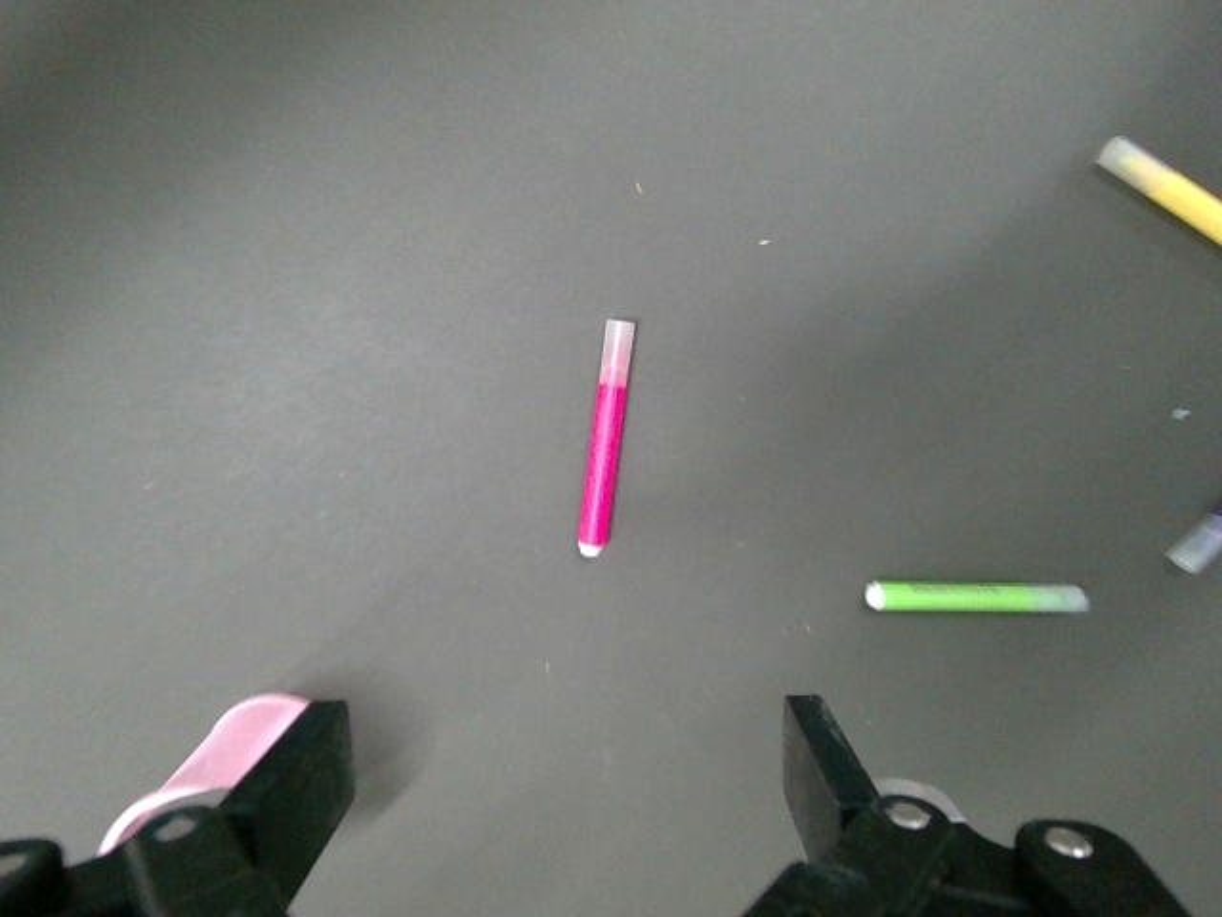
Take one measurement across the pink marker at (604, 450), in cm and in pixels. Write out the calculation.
True span ≈ 13.4 cm
Edges: (590, 557), (621, 322)
Span in pixels = √((621 − 590)² + (557 − 322)²) = 237 px
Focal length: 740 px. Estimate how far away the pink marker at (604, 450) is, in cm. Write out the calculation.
Distance = focal length × true span / span in pixels = 740 × 13.4 / 237 = 41.8 cm
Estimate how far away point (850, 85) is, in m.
0.40
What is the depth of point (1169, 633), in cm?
46.3
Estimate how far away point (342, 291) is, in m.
0.40
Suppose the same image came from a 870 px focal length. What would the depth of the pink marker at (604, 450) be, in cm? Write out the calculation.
Distance = focal length × true span / span in pixels = 870 × 13.4 / 237 = 49.2 cm
